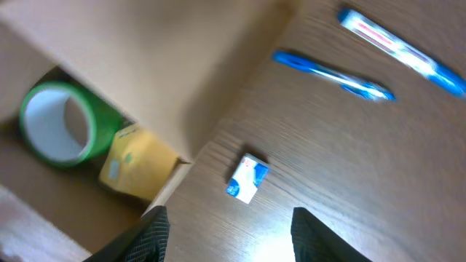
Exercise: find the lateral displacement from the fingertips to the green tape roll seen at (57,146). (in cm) Relative to the jaws, the side-to-side position of the green tape roll is 20.6 cm to the left.
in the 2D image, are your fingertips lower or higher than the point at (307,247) The fingertips are higher in the 2D image.
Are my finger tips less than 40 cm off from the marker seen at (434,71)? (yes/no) yes
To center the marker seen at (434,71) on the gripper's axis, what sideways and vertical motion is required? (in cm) The sideways and vertical offset from the gripper's axis to the marker seen at (434,71) is 19.5 cm to the right and 2.9 cm up.
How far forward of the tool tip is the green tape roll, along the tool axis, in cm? Looking down the gripper's axis, the fingertips are behind the green tape roll by 17.0 cm.
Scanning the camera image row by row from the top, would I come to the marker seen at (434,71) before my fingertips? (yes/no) Yes.
